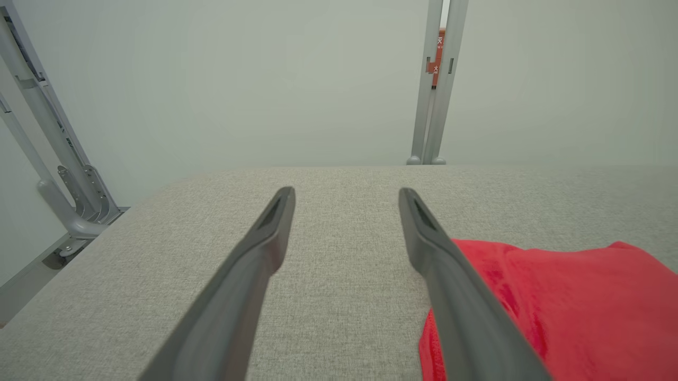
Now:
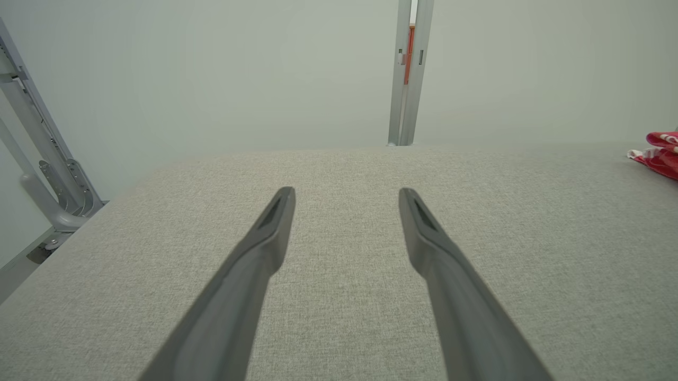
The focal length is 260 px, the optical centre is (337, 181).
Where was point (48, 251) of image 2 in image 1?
[63, 257]
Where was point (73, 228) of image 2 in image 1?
[88, 235]
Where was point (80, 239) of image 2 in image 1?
[75, 270]
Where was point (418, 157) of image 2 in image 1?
[450, 183]
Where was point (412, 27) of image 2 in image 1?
[442, 32]
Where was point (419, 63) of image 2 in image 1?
[449, 72]
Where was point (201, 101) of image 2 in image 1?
[216, 110]
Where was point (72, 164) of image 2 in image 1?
[89, 170]
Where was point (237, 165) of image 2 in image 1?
[248, 186]
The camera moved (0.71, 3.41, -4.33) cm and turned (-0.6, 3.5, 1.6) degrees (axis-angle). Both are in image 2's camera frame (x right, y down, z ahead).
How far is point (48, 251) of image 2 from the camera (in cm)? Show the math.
Same point in image 1: (63, 257)
Lens distortion: too large to triangulate
Estimated depth ~ 68.3 cm
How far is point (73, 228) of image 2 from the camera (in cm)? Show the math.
Same point in image 1: (88, 235)
Lens distortion: too large to triangulate
Estimated depth ~ 72.9 cm
